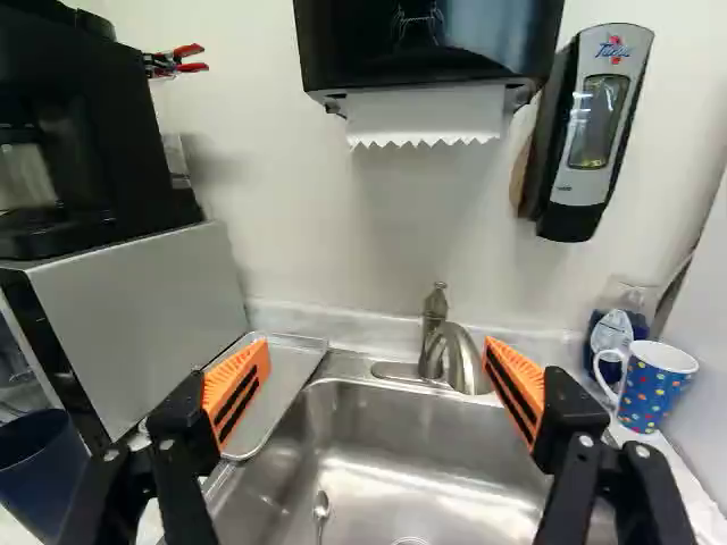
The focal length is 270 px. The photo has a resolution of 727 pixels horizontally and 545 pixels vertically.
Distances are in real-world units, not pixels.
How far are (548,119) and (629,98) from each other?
0.328 feet

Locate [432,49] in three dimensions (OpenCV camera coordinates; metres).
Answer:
(0.064, -0.256, 0.291)

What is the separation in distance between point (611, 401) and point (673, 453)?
118 millimetres

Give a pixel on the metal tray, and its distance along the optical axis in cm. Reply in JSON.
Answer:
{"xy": [283, 384], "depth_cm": 57.5}

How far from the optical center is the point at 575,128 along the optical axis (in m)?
0.387

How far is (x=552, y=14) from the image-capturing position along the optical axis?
0.878 feet

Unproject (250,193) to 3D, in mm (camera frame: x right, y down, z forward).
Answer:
(-291, -215, 642)

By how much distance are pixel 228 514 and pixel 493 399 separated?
0.479 meters

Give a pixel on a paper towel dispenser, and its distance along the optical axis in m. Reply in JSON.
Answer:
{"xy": [426, 45], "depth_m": 0.291}

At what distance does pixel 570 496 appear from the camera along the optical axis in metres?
0.086

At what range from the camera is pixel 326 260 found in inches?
26.14

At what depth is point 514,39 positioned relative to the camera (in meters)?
0.278

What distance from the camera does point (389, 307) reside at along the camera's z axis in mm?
672

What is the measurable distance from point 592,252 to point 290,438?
0.685 metres

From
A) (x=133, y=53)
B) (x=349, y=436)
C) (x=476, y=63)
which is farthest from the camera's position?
(x=349, y=436)

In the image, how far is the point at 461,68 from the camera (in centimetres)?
29.5

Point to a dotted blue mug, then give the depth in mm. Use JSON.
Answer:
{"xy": [654, 388], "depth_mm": 417}

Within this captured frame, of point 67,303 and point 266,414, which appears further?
point 266,414

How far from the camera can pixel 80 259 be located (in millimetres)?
357

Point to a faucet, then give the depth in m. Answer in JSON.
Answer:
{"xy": [454, 355], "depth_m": 0.365}

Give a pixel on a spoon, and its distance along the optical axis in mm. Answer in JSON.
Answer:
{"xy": [320, 508], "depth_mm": 533}
